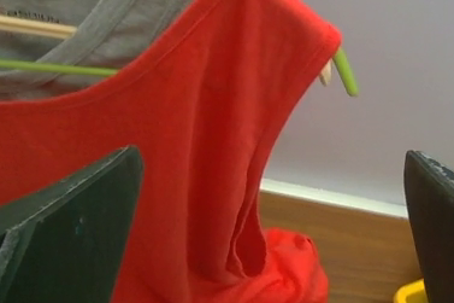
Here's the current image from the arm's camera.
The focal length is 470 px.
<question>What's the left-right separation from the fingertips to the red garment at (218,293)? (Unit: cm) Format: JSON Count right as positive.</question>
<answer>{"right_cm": -7.5}</answer>
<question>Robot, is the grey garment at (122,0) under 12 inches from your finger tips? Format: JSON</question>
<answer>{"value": true}</answer>
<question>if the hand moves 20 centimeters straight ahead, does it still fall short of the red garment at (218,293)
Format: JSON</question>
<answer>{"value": false}</answer>
